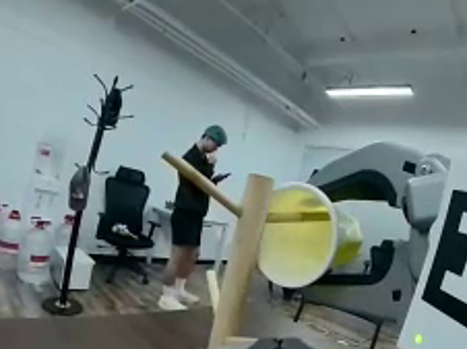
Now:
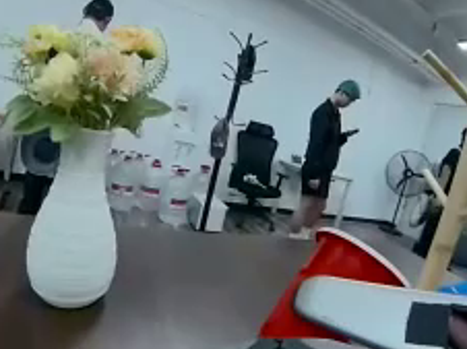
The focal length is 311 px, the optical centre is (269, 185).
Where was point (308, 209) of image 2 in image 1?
[181, 259]
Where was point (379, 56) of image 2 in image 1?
[251, 101]
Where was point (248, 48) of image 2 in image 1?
[114, 92]
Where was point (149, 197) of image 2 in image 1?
[7, 253]
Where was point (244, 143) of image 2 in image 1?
[113, 190]
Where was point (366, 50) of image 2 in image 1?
[239, 95]
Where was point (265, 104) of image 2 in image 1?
[132, 148]
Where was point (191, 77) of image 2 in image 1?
[55, 118]
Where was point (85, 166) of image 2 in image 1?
out of view
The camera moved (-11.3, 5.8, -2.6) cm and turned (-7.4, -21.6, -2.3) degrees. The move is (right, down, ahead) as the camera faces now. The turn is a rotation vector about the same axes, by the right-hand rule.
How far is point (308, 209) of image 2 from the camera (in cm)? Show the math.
Match in image 1: (181, 259)
Lens distortion: small
Corrected for the turn = (181, 259) rotated by (7.4, 21.6, 2.3) degrees = (299, 214)
Shift in x = 299 - 308 = -9 px, too small to triangulate
Depth by eye ≈ 258.6 cm
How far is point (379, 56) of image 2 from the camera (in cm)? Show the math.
Match in image 1: (251, 101)
Lens distortion: too large to triangulate
Depth by eye ≈ 419.0 cm
